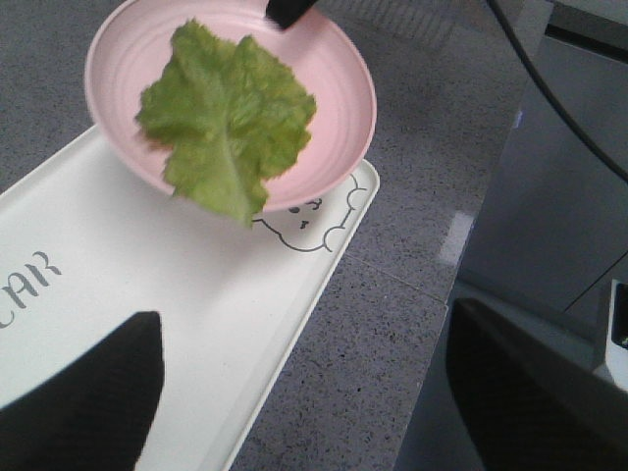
**Question:** The spot at 356,300 is how far from the camera? Use millimetres.
**Answer:** 390 millimeters

**Question:** Relative to the camera, is the spot at 155,207 nearer than the spot at 249,205? Reply YES or NO.
**Answer:** NO

**Question:** Between the spot at 238,448 and the spot at 21,78, which is further from where the shot was taken?
**Answer:** the spot at 21,78

**Question:** I wonder if the spot at 245,216 is further away from the camera than the spot at 549,216. Reply YES or NO.
**Answer:** NO

**Question:** need distance the spot at 155,207 to the spot at 245,216
Use millimetres.
**Answer:** 172 millimeters

